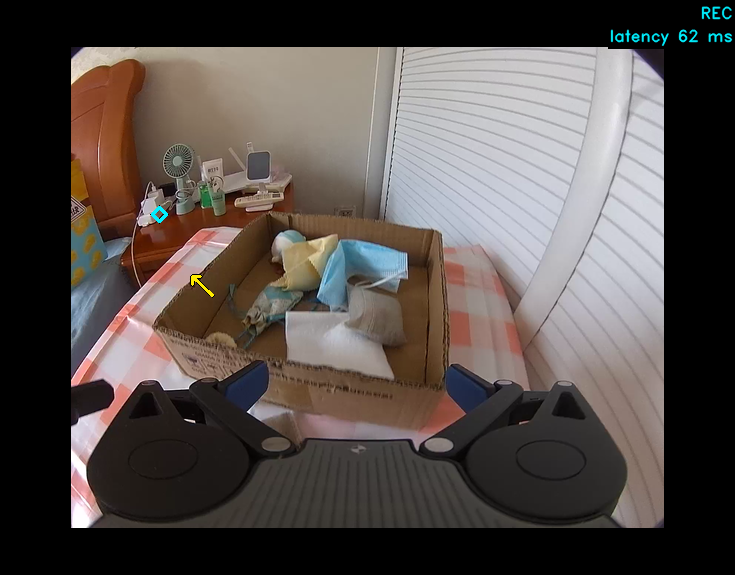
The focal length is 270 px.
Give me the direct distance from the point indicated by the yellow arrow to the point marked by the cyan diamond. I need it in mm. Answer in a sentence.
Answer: A straight line from the point indicated by the yellow arrow to the point marked by the cyan diamond would be 491mm long.
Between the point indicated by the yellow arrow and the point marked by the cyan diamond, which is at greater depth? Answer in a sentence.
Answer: Out of the point indicated by the yellow arrow and the point marked by the cyan diamond, the one further from the camera is the point marked by the cyan diamond.
